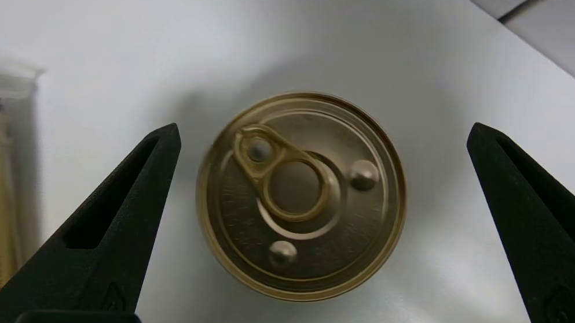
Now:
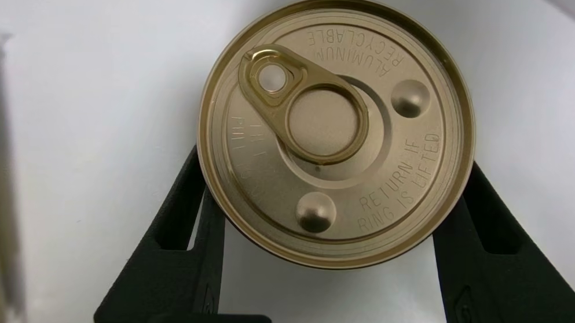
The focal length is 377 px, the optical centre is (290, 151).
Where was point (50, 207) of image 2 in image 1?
hidden
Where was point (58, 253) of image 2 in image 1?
hidden
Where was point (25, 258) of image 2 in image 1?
hidden
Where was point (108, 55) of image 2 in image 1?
[136, 91]
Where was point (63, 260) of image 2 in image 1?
hidden
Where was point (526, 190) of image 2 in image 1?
hidden
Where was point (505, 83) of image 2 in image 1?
[505, 127]
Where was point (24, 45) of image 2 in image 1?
[56, 80]
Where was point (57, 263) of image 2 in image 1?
hidden
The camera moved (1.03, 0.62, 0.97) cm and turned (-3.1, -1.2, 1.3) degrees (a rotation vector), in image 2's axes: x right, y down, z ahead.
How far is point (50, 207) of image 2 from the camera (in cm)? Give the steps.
Same point in image 1: hidden, so can't triangulate
Depth by eye ≈ 15.1 cm
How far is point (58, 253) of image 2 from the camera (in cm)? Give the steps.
Same point in image 1: hidden, so can't triangulate
Depth by eye ≈ 15.1 cm
